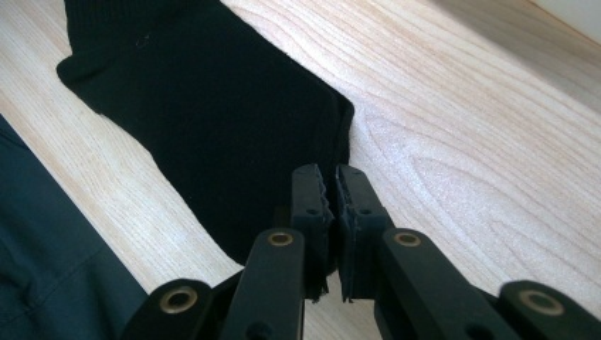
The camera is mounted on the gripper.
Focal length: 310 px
**Question:** Find the distance between the dark sleeve at (48, 269) and the camera. (in centimeters)
**Answer:** 21.4

**Question:** does the point at (207, 210) sit further than 30 cm away from the lens
Return a boolean.
**Answer:** False

**Question:** How far back from the point at (600, 104) is the point at (98, 323) along the optical axis, in centimeters?
**Answer:** 8.0

**Question:** Which would the camera see as farther away: the point at (112, 44) or the point at (390, 169)?
**Answer:** point at (112, 44)

**Question:** Distance from camera to the point at (170, 225): does it exceed 9.5 cm? Return a boolean.
**Answer:** True

**Question:** How far is it from the point at (131, 153) over to the dark sleeve at (48, 269), in centimeters?
**Answer:** 12.8

**Question:** Roughly how far is the point at (600, 104) from the point at (170, 225) in the actual scene, in centimeters?
**Answer:** 19.7

**Question:** Between the point at (98, 323) and the point at (207, 210), what's the distance, in centimeters?
**Answer:** 14.1

